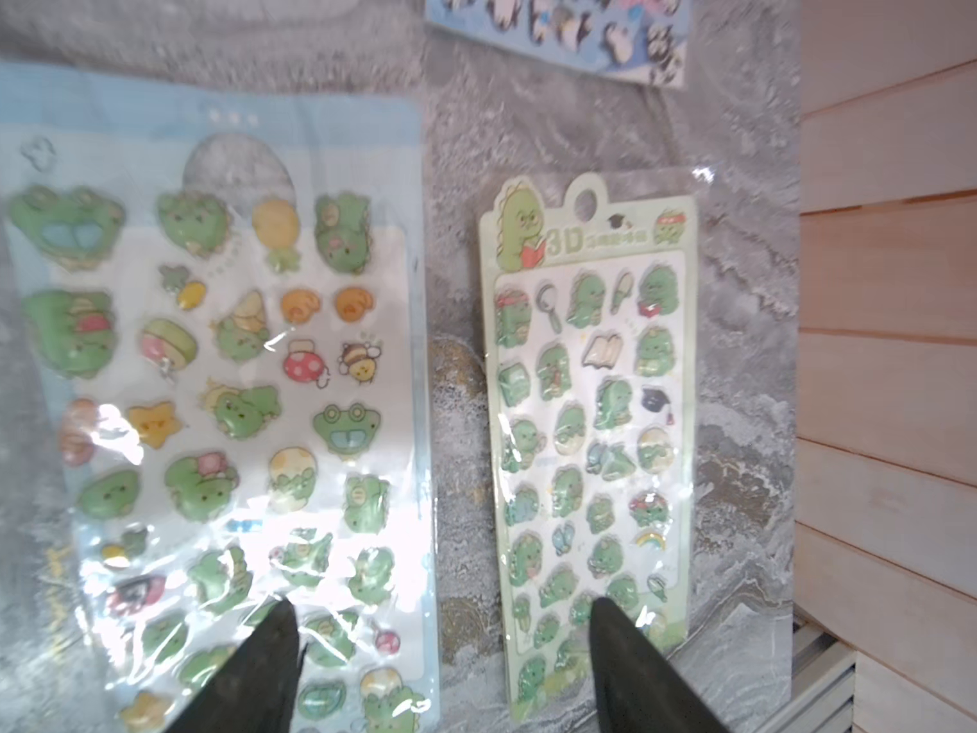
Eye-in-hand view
1. I want to know how far the dinosaur sheet seen at (x=589, y=434) is from the camera. (in cm)
17.3 centimeters
2. How do I get my jaws over to the frog sheet seen at (x=215, y=400)? Need all three directions. (in cm)
left by 6.6 centimeters, then up by 2.9 centimeters, then forward by 4.2 centimeters
3. Left or right of the claw is the dinosaur sheet seen at (x=589, y=434)?
right
